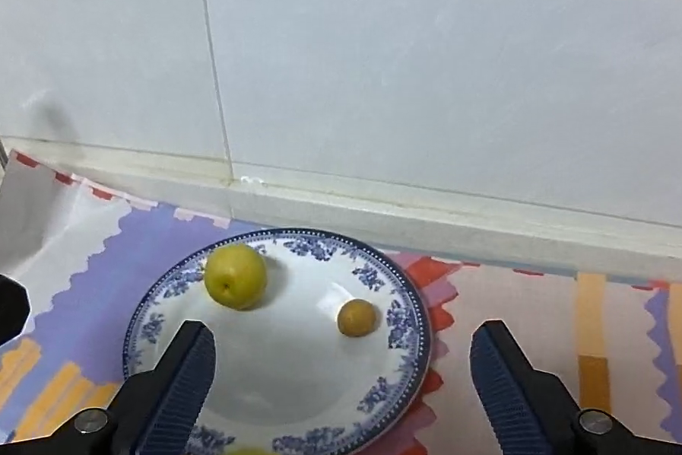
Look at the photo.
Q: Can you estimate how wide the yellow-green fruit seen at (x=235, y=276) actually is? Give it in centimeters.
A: Something like 5.0 centimeters.
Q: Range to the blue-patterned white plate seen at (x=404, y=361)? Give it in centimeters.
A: Estimated at 29.4 centimeters.
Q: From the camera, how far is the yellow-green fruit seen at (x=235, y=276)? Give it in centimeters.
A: Roughly 32.8 centimeters.
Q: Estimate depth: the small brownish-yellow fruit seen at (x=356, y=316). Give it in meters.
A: Looks like 0.317 meters.
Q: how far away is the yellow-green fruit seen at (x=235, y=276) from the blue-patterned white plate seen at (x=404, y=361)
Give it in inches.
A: Approximately 5.2 inches.
